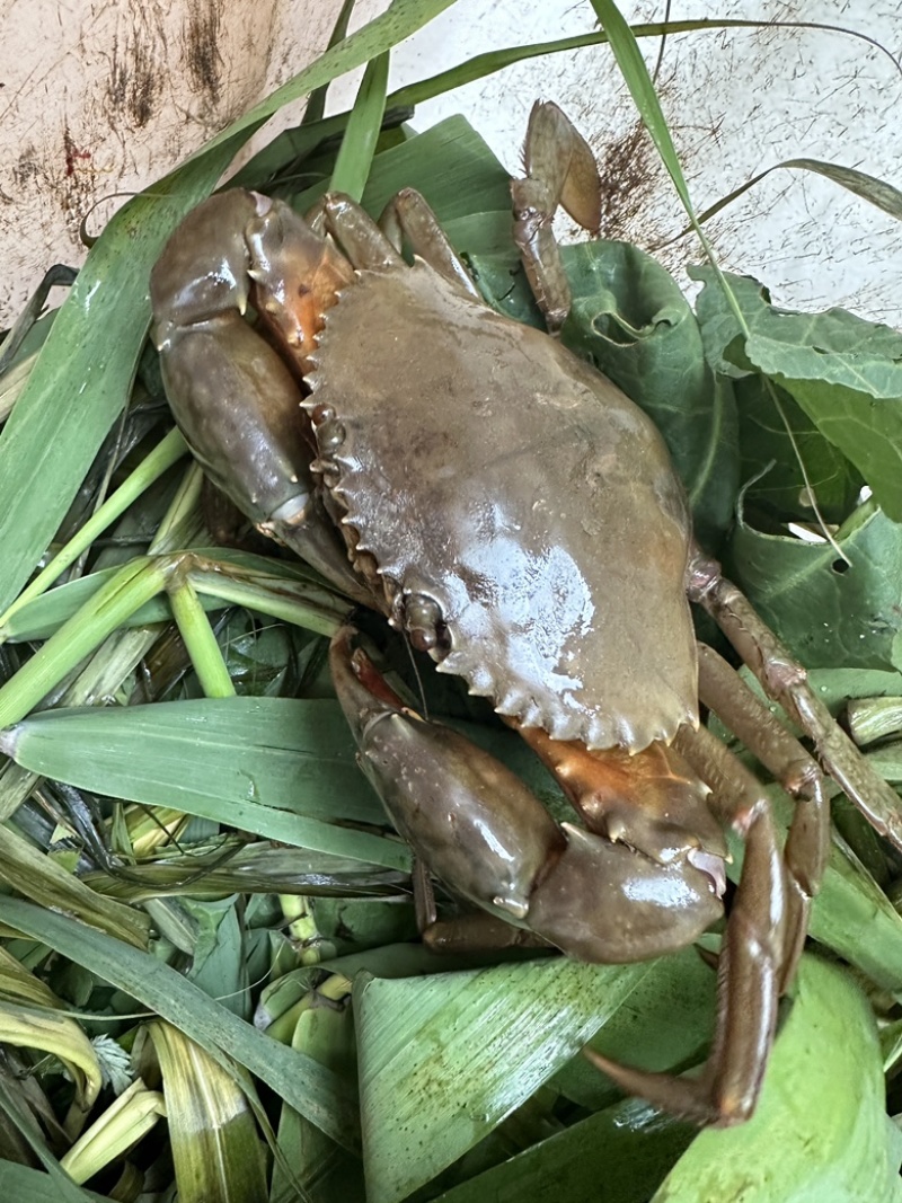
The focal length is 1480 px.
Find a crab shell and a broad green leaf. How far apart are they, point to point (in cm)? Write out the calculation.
Crab shell: at (510, 506), depth: about 36.9 cm
Broad green leaf: at (656, 366), depth: about 39.7 cm
Difference in the image plane: about 5.7 cm
Depth difference = 39.7 - 36.9 = 2.8 cm
Total distance = sqrt(difference in the image plane^2 + depth difference^2) = sqrt(5.7^2 + 2.8^2) = 6.4 cm
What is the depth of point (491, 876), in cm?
35.7
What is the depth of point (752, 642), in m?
0.396
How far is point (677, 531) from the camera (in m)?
0.391
